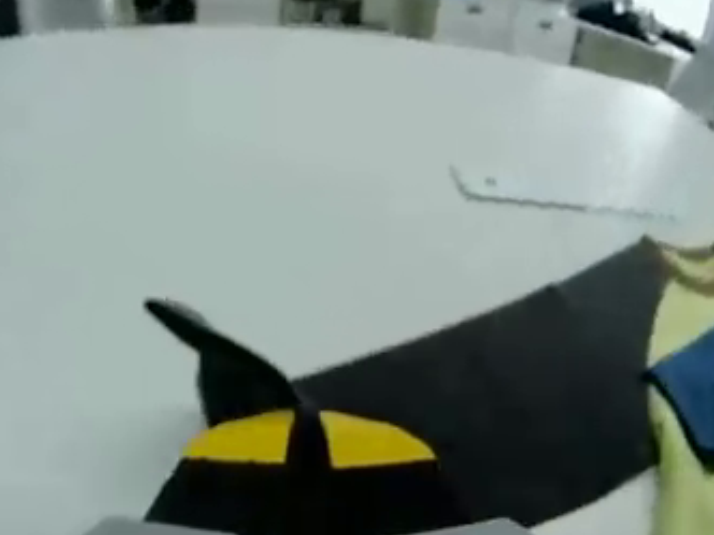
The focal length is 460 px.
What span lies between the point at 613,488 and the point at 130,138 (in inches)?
18.53

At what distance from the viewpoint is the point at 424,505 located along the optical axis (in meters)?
0.079

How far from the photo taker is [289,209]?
336 mm

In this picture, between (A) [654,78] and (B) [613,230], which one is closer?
(B) [613,230]

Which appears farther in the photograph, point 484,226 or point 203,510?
point 484,226

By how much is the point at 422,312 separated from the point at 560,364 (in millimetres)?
89

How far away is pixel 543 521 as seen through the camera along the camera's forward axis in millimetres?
176

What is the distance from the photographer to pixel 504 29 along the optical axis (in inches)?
75.19

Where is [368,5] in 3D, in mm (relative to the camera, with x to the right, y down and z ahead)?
(149, -2191, 3461)

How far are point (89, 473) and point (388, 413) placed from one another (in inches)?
5.58

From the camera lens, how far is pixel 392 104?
532mm

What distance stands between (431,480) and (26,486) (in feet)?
0.586

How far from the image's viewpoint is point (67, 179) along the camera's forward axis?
1.090ft

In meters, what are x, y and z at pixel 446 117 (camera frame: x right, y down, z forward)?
(0.108, -0.175, 0.521)

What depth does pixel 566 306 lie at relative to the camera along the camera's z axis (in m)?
0.291

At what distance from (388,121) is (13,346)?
415 mm

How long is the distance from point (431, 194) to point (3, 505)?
361 mm

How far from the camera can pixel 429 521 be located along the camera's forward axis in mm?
74

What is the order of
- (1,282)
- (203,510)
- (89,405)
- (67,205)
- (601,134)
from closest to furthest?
(203,510) < (89,405) < (1,282) < (67,205) < (601,134)

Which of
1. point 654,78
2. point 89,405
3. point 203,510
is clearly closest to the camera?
point 203,510

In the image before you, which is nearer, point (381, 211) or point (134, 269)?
point (134, 269)

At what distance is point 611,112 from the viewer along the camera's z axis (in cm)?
67.4

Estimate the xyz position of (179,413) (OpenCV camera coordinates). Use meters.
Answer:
(-0.081, 0.070, 0.198)
